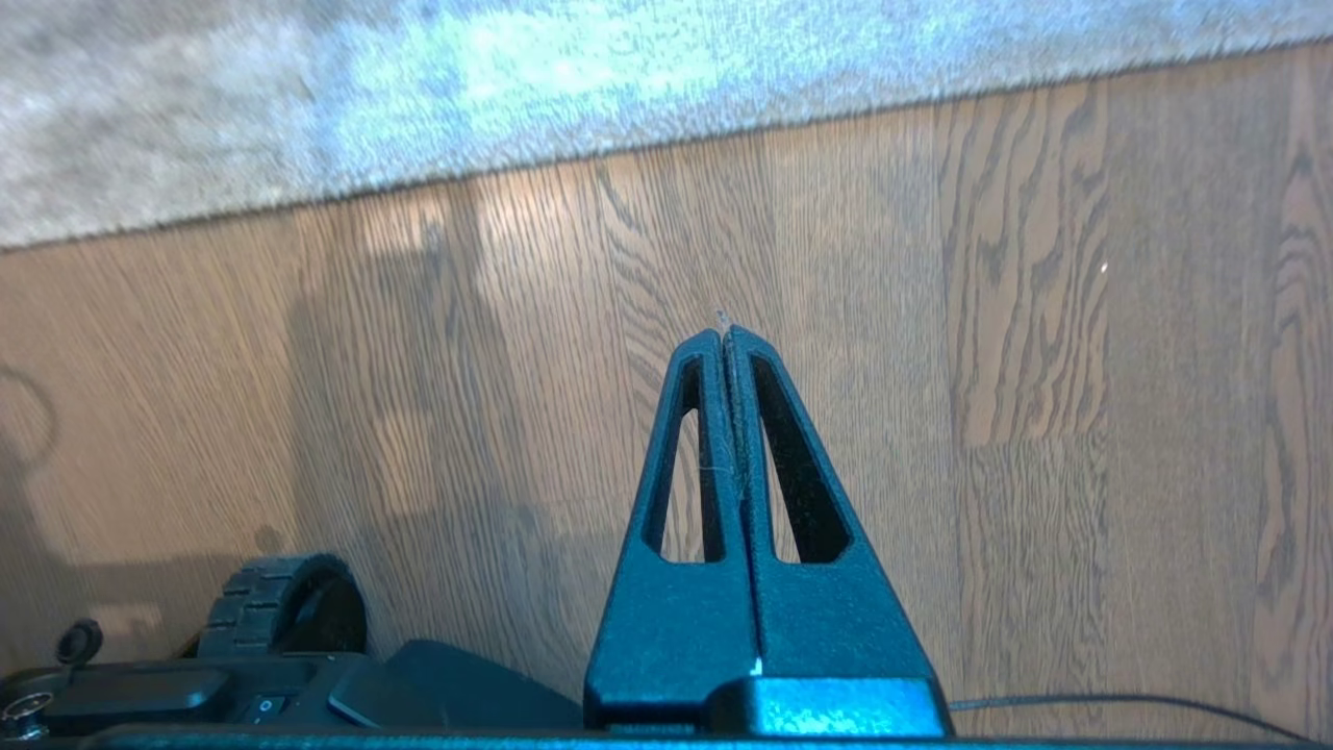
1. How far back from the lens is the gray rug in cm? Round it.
About 49 centimetres.
